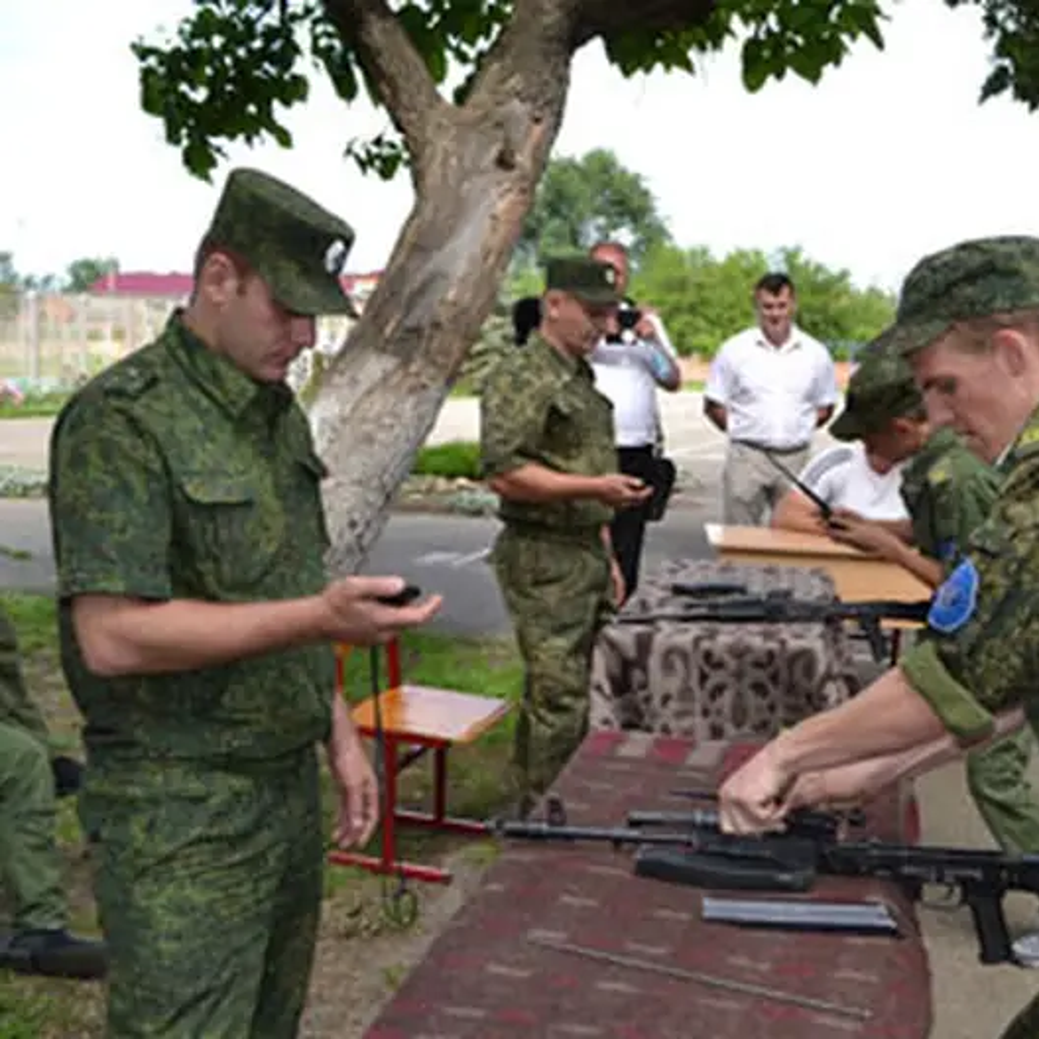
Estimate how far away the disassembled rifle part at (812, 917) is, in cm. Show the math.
Edges: (701, 911), (897, 919)
True size: about 34.9 cm
Size in pixels = sqrt((897 - 701)^2 + (919 - 911)^2) = 196 px
Focal length: about 1480 px
Distance = focal length * true size / size in pixels = 1480 * 34.9 / 196 = 263.5 cm
